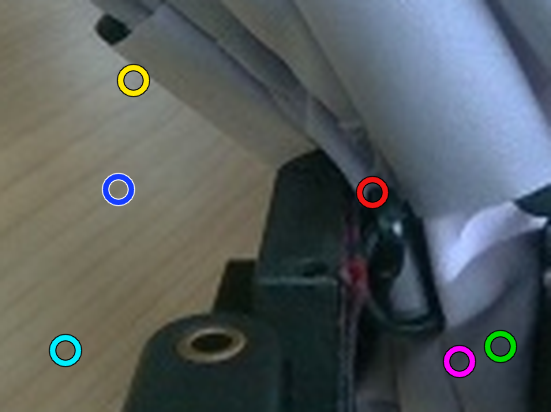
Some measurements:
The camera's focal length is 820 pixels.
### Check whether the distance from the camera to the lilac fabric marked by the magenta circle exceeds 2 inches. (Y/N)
Y.

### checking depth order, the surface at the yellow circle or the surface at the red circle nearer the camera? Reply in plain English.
The surface at the red circle, by the look of it.

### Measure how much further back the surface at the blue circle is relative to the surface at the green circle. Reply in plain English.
5.0 inches more distance.

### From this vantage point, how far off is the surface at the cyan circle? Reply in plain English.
Depth: 7.8 inches.

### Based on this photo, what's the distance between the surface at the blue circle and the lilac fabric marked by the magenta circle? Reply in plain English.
approx 5.6 inches

